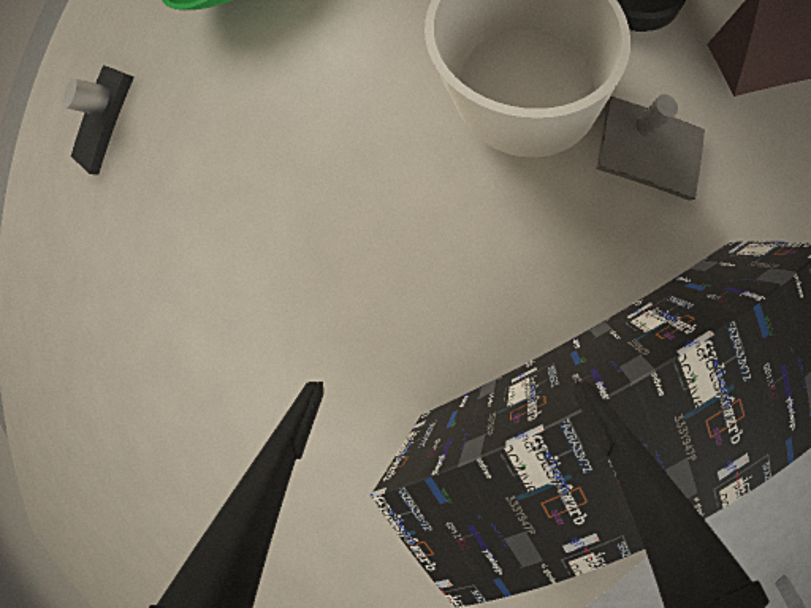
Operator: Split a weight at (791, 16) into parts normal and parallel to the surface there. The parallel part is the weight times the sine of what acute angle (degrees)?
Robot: 65 deg.
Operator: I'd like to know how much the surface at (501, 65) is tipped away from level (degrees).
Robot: 0 deg.
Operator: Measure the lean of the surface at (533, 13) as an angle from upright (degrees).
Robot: 0 deg.
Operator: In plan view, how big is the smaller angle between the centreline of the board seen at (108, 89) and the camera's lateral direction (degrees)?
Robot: 60 deg.
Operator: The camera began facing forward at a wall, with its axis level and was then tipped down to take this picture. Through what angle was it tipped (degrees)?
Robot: 72 deg.
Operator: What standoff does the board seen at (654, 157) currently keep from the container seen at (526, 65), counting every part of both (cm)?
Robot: 0.5 centimeters.
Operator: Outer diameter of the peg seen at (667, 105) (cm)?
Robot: 1.2 centimeters.
